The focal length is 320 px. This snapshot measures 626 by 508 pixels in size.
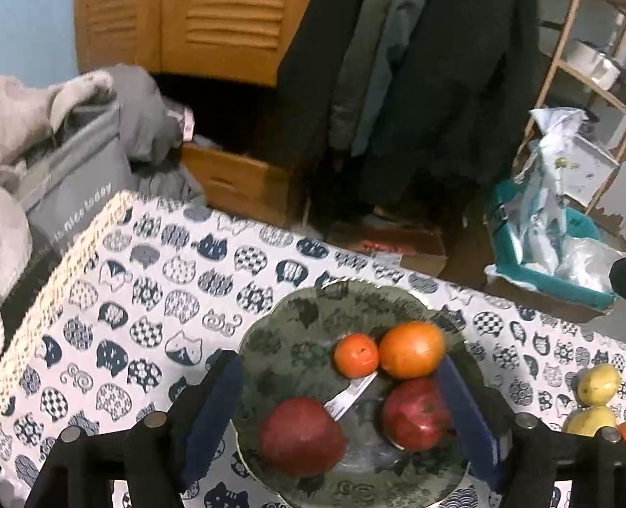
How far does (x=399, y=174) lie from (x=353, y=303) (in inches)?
11.02

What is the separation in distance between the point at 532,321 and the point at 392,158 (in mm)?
338

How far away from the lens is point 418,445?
0.233m

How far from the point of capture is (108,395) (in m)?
0.262

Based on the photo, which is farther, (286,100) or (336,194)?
(336,194)

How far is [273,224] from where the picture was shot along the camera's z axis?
0.891 meters

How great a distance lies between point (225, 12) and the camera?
0.512m

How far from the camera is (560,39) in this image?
17.39 inches

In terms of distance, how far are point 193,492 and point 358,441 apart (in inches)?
6.64

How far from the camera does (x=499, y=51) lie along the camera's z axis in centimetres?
38.8

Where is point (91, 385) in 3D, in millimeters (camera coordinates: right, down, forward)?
(-239, 134, 262)

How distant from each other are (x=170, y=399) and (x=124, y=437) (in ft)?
0.817

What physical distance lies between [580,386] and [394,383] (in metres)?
0.285

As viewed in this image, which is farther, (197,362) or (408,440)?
(197,362)

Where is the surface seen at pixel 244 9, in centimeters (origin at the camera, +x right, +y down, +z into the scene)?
(-14.8, -49.2, 50.0)

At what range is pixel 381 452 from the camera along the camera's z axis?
0.880 ft

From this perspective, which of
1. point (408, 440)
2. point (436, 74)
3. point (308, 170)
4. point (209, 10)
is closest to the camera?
point (408, 440)

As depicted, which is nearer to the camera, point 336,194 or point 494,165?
point 494,165

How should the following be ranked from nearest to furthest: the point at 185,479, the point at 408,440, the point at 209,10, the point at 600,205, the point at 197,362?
the point at 185,479 < the point at 408,440 < the point at 197,362 < the point at 209,10 < the point at 600,205

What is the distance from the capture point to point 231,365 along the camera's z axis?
10.4cm

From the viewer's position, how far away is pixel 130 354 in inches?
11.67

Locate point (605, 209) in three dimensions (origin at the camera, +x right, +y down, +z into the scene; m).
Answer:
(1.708, -0.294, 1.301)

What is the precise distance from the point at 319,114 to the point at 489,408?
1.814 ft
